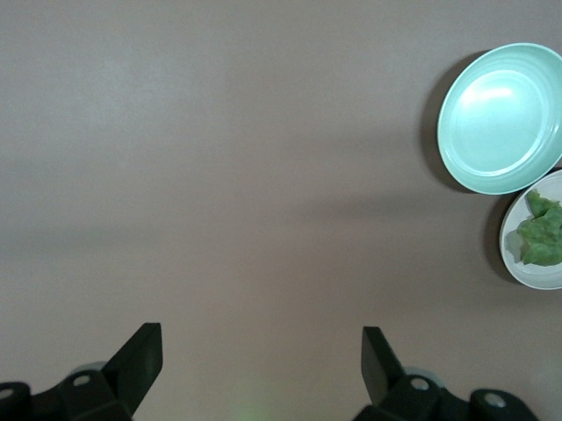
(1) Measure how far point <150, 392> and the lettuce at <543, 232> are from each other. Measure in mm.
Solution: Approx. 682 millimetres
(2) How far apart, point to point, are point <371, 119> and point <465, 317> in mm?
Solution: Approx. 376 millimetres
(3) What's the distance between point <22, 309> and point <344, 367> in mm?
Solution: Approx. 520 millimetres
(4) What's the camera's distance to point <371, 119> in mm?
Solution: Approx. 466 millimetres
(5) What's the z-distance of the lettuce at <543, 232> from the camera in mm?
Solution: Approx. 515 millimetres
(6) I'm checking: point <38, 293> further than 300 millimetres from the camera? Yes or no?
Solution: Yes
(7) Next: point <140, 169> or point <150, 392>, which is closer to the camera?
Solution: Point <140, 169>
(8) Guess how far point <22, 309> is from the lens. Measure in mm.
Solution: Approx. 509 millimetres
